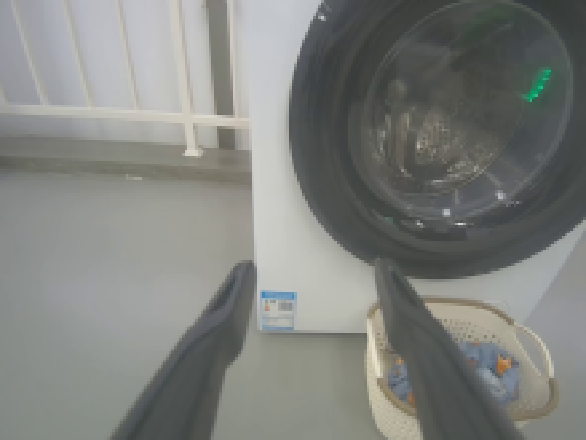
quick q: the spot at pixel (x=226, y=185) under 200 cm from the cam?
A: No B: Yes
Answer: B
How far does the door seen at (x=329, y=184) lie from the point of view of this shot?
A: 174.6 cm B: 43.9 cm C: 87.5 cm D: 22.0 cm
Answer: B
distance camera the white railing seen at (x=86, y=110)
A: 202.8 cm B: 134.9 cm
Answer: B
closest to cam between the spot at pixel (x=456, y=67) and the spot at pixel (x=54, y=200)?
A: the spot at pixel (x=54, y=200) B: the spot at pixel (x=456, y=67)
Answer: B
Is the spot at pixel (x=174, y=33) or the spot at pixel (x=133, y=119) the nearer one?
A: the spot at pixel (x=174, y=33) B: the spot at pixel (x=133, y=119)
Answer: A
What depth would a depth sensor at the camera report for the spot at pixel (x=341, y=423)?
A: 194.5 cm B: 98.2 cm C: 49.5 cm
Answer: C
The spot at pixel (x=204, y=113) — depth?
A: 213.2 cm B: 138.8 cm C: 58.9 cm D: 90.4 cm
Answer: B
